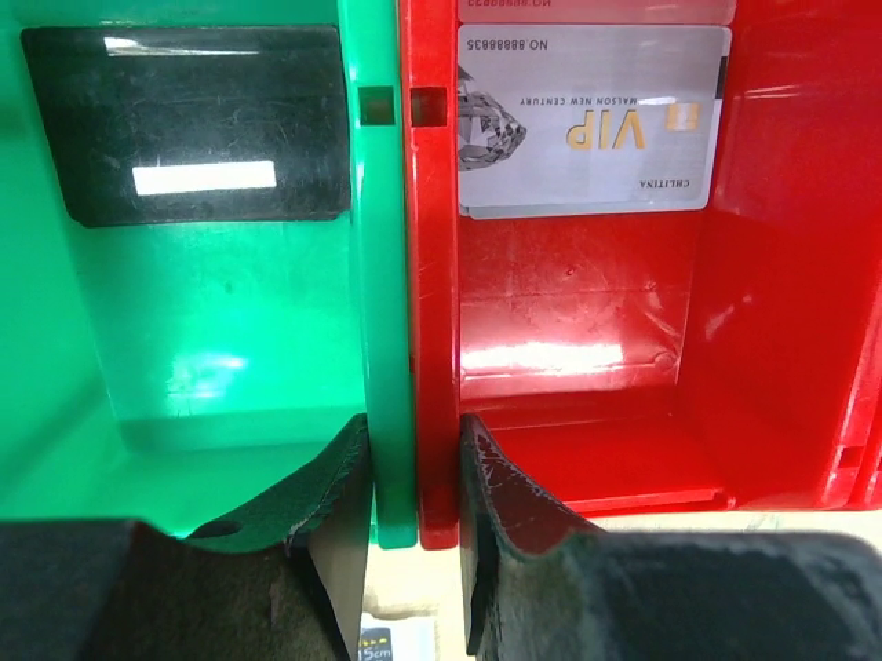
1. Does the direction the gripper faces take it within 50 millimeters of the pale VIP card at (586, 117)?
no
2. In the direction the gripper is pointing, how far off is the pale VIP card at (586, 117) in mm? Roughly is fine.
89 millimeters
